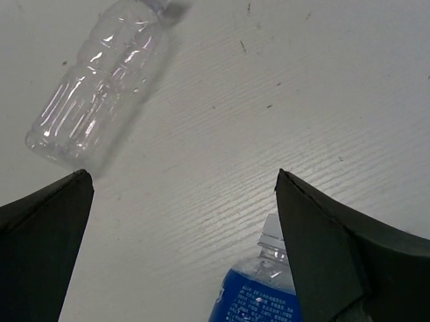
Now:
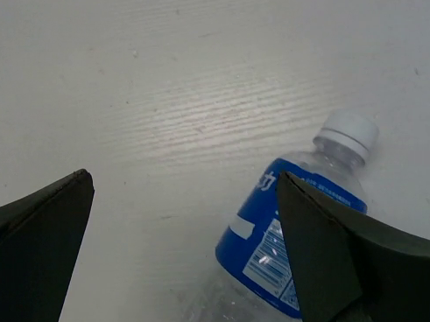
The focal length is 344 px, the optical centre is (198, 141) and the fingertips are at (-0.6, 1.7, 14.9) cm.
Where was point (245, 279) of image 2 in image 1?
out of view
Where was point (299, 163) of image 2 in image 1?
[242, 272]
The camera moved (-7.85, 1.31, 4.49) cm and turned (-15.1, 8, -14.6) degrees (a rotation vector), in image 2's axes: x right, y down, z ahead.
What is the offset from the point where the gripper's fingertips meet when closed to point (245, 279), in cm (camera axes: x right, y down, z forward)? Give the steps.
In image 1: out of view, so can't triangulate
Depth by eye ≈ 17.3 cm
Right of the camera = (x - centre x) * depth / focal length = (245 - 198) * 17.3 / 344 = 2.4 cm
Down from the camera = (y - centre y) * depth / focal length = (279 - 141) * 17.3 / 344 = 6.9 cm
From the fingertips = (right, down, depth) - fingertips = (2.4, 6.9, 17.3) - (-0.6, 1.7, 14.9) = (3.0, 5.2, 2.4) cm
If I closed now, would that point be between the fingertips? no
